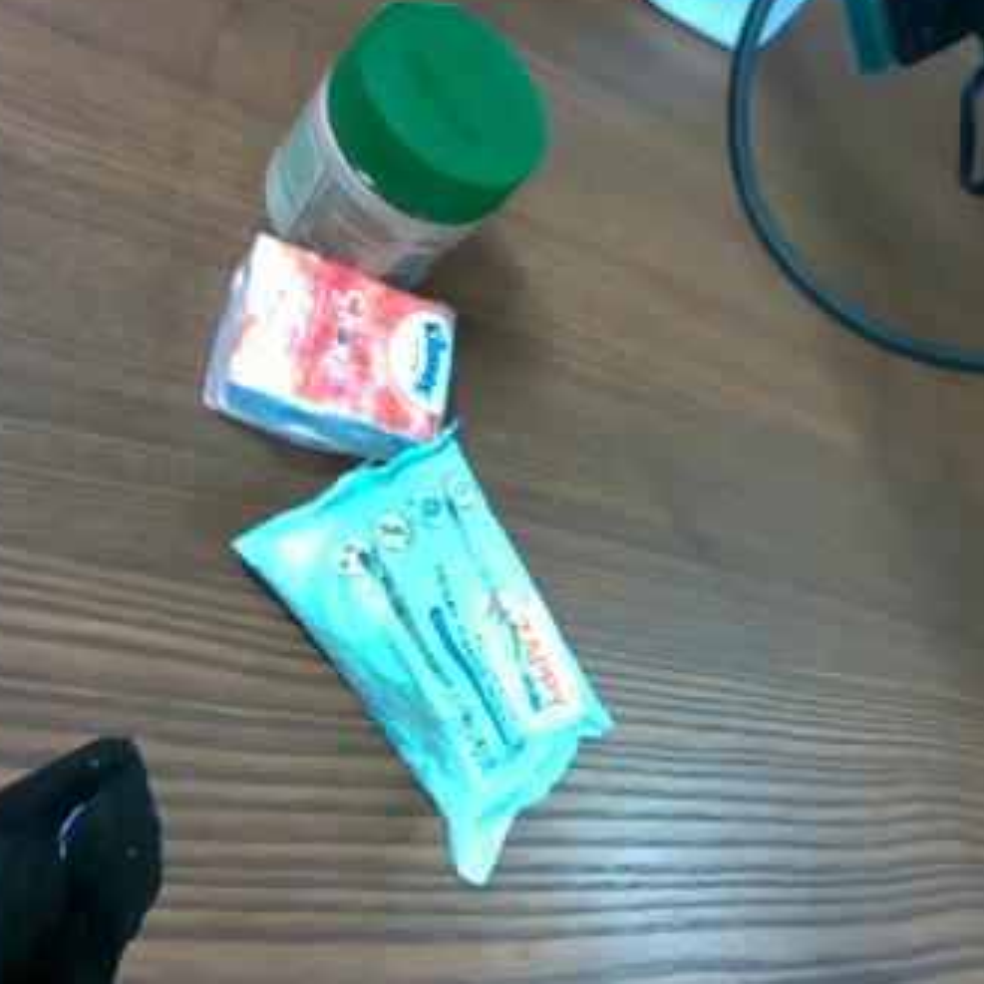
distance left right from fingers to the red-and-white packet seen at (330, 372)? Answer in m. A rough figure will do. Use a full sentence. Relative to the jaws, the side-to-side position of the red-and-white packet seen at (330, 372) is 0.09 meters to the left.
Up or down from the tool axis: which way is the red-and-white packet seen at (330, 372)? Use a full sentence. In the gripper frame, pointing straight at the red-and-white packet seen at (330, 372) requires the gripper to move down.
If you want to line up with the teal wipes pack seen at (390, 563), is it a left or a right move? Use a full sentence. The lateral correction needed for the teal wipes pack seen at (390, 563) is to the left.
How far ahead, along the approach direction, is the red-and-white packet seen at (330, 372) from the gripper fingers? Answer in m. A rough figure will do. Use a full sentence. Ignoring sideways offset, the red-and-white packet seen at (330, 372) is ahead of the fingertips along the gripper's pointing direction by 0.21 meters.
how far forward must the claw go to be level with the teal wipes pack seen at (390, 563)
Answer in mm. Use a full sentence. In the pointing direction, the distance still to close between the jaws and the teal wipes pack seen at (390, 563) is 176 millimeters.
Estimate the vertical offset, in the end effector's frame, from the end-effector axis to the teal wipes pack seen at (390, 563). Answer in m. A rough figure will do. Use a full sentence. The up/down move of the end effector in its own frame that lines it up with the teal wipes pack seen at (390, 563) is 0.09 meters down.
